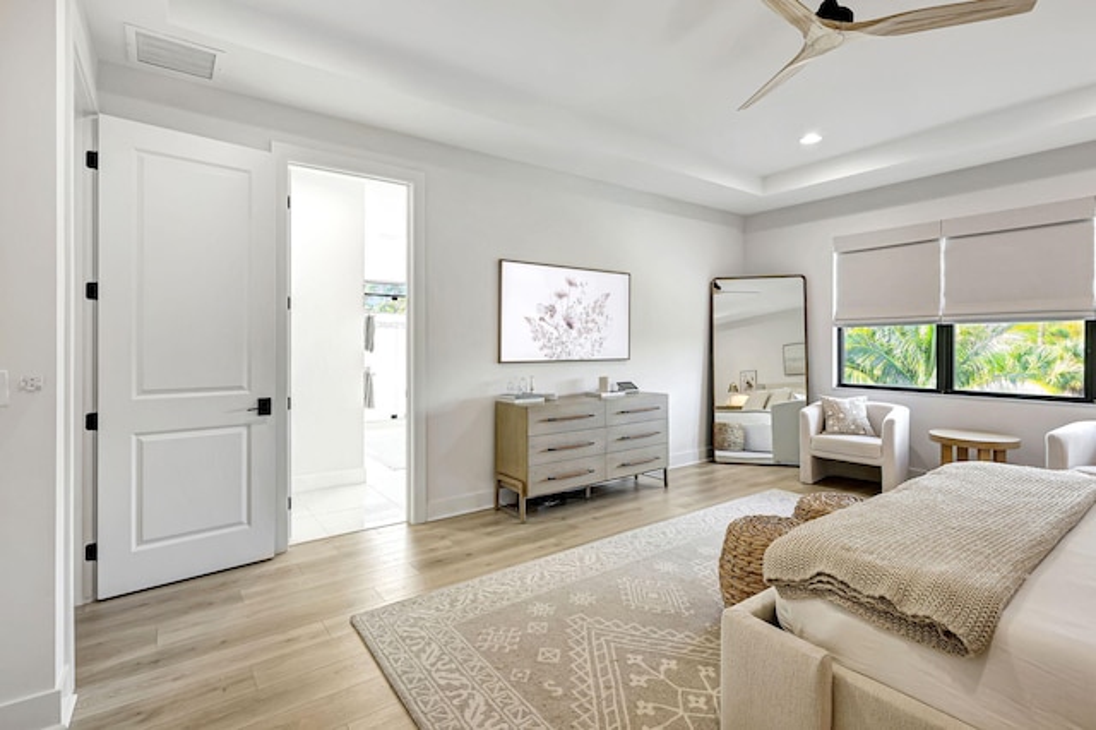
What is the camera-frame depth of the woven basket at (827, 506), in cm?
272.7
